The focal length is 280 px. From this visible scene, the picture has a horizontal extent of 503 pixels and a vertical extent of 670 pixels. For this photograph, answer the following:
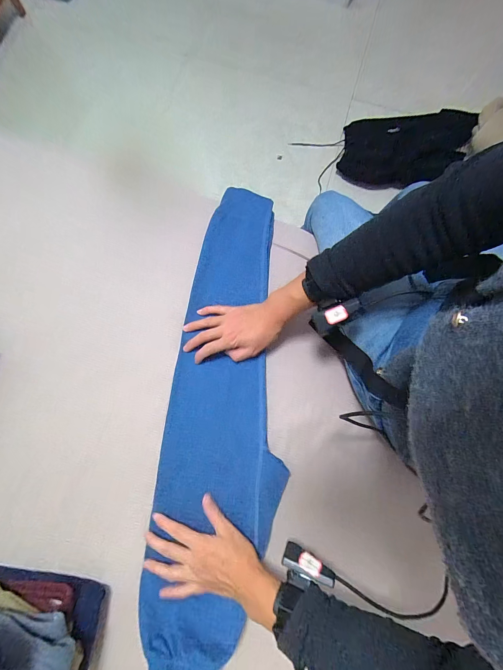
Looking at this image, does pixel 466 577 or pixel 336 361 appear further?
pixel 336 361

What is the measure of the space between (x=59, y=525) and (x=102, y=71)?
1.519 meters

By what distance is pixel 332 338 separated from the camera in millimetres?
489

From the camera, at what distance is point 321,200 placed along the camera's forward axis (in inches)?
21.48

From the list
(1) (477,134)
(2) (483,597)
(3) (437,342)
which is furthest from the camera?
(1) (477,134)

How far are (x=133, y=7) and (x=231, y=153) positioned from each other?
480 mm

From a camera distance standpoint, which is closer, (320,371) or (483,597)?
(483,597)

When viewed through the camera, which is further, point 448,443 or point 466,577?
point 448,443

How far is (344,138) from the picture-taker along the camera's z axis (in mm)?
1169

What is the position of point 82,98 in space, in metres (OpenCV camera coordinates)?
(-0.708, -0.991, 1.187)

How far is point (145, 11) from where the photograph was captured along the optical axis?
2.850 ft

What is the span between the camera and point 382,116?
108.4cm

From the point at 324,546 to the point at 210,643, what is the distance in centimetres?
19.7

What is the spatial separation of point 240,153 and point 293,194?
297 millimetres

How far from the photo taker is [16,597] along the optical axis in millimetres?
370

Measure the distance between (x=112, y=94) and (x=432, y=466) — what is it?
5.497 ft

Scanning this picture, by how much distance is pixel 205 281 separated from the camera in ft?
1.668

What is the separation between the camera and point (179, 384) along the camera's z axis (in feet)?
1.566

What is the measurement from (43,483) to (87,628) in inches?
8.52

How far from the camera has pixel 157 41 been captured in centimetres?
101.4

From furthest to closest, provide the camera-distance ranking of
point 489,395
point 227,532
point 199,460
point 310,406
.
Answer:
point 310,406 → point 199,460 → point 227,532 → point 489,395

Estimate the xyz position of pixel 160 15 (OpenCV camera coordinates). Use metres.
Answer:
(-0.278, -0.980, 0.871)

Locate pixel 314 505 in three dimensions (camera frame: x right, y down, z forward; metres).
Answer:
(0.100, 0.271, 0.452)
